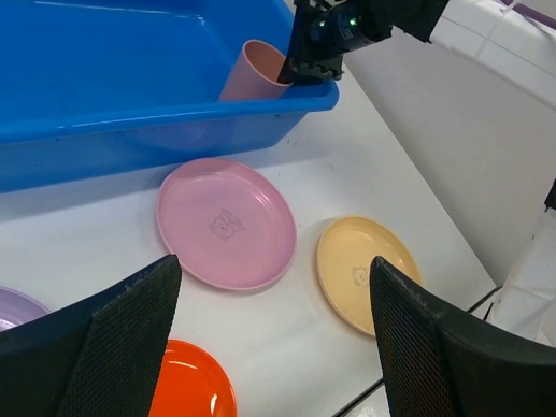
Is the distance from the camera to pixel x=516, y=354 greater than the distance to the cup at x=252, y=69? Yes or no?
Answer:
no
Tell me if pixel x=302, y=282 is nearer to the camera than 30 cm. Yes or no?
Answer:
no
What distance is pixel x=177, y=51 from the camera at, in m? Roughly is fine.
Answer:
about 0.72 m
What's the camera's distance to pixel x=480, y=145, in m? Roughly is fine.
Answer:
about 0.80 m
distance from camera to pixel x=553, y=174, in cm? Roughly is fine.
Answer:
about 72 cm
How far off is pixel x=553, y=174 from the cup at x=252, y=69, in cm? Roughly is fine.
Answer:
about 55 cm
